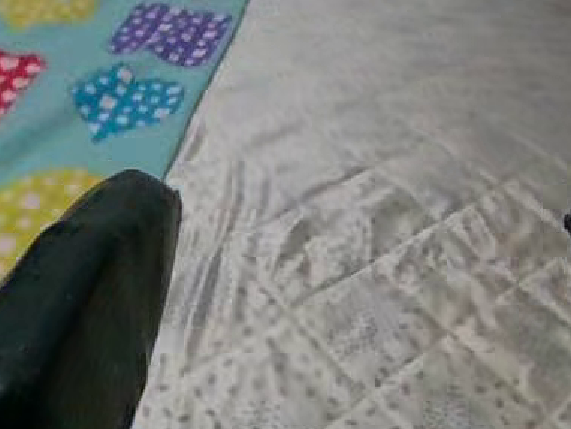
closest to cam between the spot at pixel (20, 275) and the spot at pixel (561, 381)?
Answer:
The spot at pixel (20, 275).
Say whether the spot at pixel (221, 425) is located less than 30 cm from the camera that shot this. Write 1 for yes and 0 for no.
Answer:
0
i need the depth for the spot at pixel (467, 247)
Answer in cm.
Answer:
Roughly 58.2 cm.
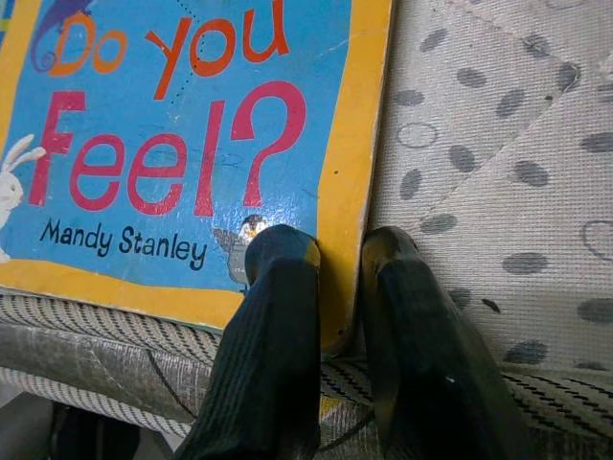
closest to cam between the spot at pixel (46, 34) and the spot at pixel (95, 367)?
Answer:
The spot at pixel (95, 367).
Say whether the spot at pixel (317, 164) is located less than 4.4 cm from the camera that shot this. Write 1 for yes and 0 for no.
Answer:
0
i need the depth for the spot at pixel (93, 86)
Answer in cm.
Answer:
Roughly 13.9 cm.
